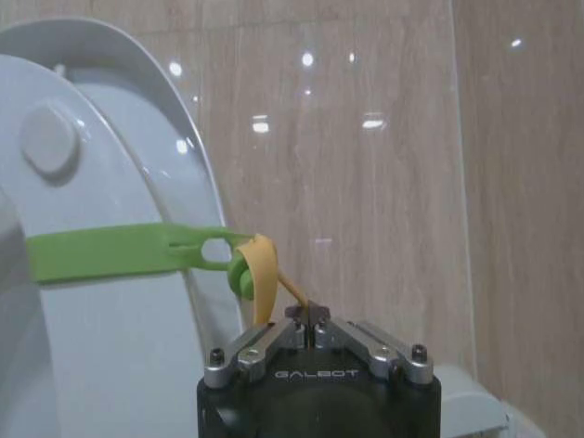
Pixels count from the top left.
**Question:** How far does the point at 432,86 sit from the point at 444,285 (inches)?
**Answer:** 9.6 inches

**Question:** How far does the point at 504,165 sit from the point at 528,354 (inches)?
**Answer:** 7.1 inches

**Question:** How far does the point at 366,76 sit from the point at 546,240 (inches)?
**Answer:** 12.5 inches

